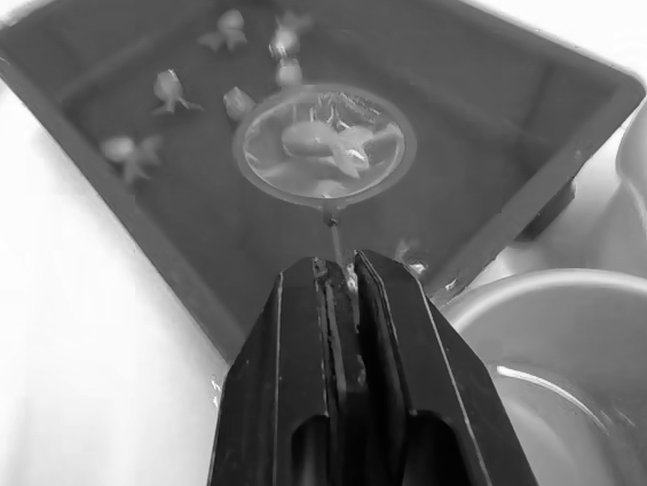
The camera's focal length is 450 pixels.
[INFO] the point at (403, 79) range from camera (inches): 11
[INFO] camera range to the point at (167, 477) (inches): 7
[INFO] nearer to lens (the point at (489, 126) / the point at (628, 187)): point at (628, 187)
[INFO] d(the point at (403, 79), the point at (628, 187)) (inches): 6
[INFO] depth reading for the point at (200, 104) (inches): 11
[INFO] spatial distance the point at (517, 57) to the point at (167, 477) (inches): 10
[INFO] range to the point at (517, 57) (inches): 8
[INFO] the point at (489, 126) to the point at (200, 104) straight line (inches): 7
